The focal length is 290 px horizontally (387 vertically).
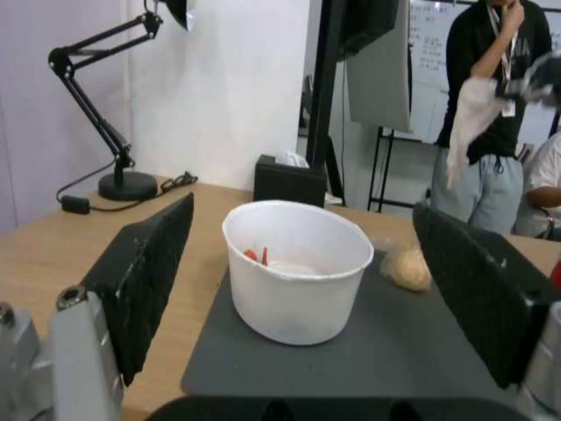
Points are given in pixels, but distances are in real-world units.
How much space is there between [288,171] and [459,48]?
4.070 ft

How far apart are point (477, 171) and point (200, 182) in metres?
1.409

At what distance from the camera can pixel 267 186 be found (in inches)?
31.10

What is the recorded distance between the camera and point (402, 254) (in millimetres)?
548

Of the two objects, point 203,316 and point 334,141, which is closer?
point 203,316

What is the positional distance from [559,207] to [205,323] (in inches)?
84.10

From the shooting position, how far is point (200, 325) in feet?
1.359

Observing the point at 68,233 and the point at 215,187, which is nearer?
the point at 68,233

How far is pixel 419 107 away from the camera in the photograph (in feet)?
8.646

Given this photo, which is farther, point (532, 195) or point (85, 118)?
point (532, 195)

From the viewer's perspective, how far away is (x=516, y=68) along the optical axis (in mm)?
1361

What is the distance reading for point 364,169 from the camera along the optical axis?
2872 millimetres

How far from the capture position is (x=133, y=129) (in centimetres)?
91.1

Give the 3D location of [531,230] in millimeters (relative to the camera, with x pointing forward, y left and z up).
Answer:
(1761, -1579, -98)

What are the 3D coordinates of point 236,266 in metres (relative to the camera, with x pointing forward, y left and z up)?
(0.387, 0.059, -0.057)

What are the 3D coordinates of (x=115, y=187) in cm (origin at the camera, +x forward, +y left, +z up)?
(73.7, 43.1, 4.5)

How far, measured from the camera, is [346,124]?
9.189ft

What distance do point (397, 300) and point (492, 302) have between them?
448 millimetres

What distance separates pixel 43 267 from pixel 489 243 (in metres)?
0.604

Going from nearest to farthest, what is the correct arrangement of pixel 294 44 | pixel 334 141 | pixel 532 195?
pixel 294 44 < pixel 532 195 < pixel 334 141

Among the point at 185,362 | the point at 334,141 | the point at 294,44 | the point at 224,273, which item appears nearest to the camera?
the point at 185,362

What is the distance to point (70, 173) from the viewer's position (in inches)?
36.65

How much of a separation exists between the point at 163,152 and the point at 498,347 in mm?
960
